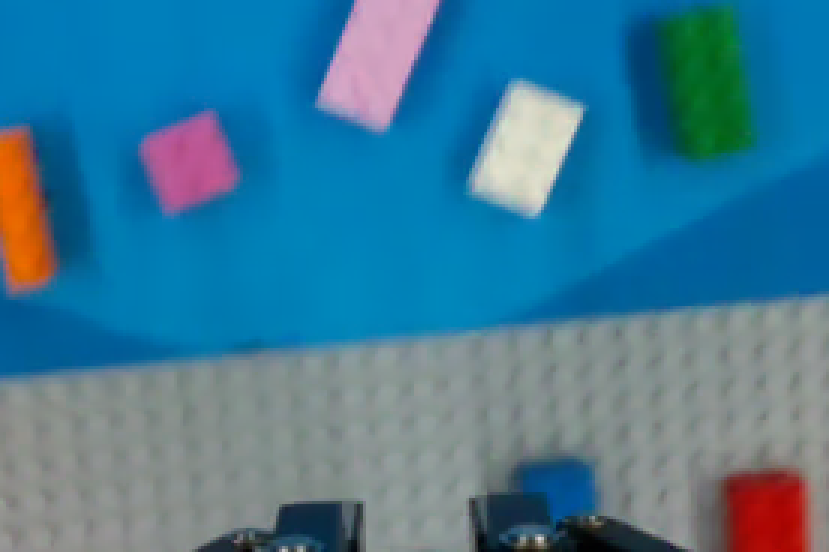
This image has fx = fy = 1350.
<question>Which is nearer to bumping into the top border of the picture: the small red Lego block at (x=764, y=493) or the green brick at (x=710, y=124)? Answer in JSON.</question>
<answer>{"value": "the green brick"}</answer>
<question>Sweeping a ruler's edge bottom-to-top across the picture, which object does it meet first, the green brick at (x=710, y=124) or the small red Lego block at (x=764, y=493)? Answer in JSON.</question>
<answer>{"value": "the small red Lego block"}</answer>
